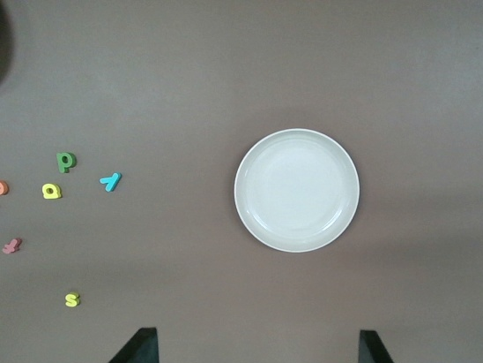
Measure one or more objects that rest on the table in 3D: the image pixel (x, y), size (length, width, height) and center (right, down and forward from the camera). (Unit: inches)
white plate: [296, 190]; [7.7, 7.6, 0.7]; [3.5, 0.7, 21.7] in

